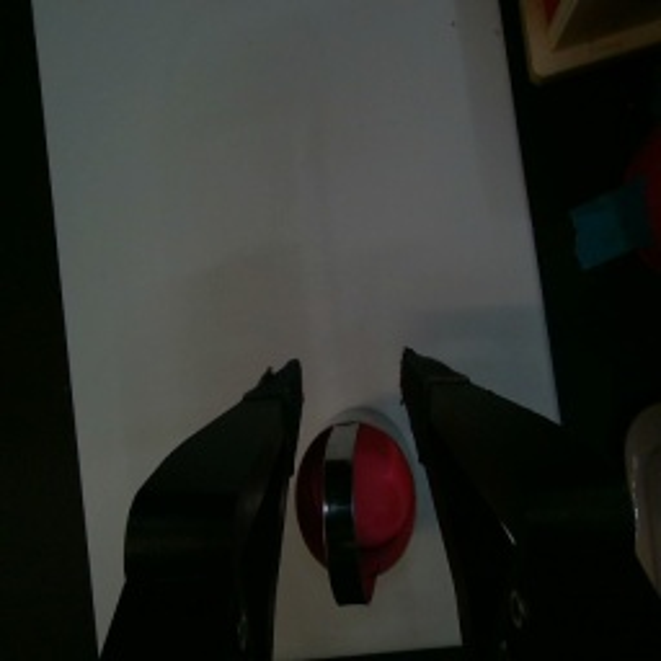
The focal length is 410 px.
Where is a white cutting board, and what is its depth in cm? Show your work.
Pixel: (238, 189)
Edges: (68, 320), (536, 272)
Apparent size = √((536 - 68)² + (320 - 272)²) = 470 px
True size ≈ 25.5 cm
Distance from the camera = focal length · true size / apparent size = 410 · 25.5 / 470 = 22.2 cm
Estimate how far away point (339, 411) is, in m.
0.204
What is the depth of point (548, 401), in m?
0.186
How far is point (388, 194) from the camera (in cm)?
20.2
